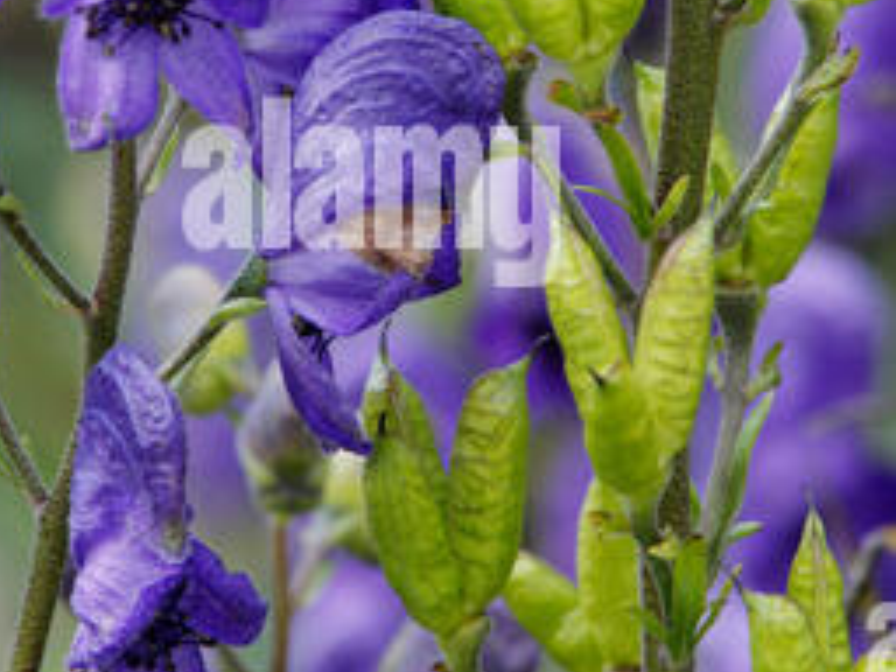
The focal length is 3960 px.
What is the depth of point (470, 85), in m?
0.288
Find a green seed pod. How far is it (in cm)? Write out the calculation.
Pixel: (411, 505)
Edge pixels: (383, 369), (439, 635)
Size in the image = √((439 - 383)² + (635 - 369)²) = 272 px
Physical size ≈ 2.0 cm
Distance from the camera = focal length · physical size / size in the image = 3960 · 2.0 / 272 = 29.1 cm
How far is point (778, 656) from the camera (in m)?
0.284
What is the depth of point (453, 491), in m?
0.289
